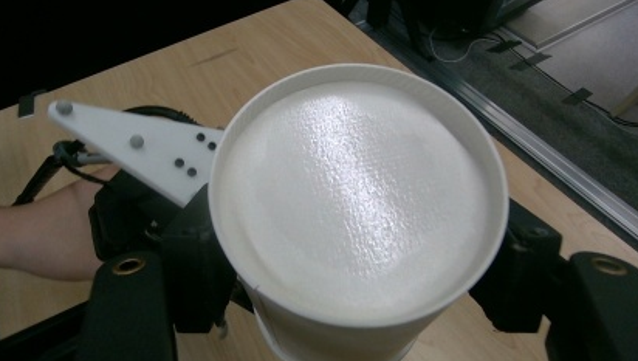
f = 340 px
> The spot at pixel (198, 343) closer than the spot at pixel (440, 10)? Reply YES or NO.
YES.
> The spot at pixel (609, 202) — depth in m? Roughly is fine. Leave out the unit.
1.06
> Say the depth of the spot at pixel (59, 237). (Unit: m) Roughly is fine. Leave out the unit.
0.23
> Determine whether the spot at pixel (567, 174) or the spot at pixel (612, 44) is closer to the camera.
spot at pixel (567, 174)
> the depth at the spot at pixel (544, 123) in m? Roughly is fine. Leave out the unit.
1.24
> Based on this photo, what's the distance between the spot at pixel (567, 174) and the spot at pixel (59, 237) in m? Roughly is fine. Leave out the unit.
1.34
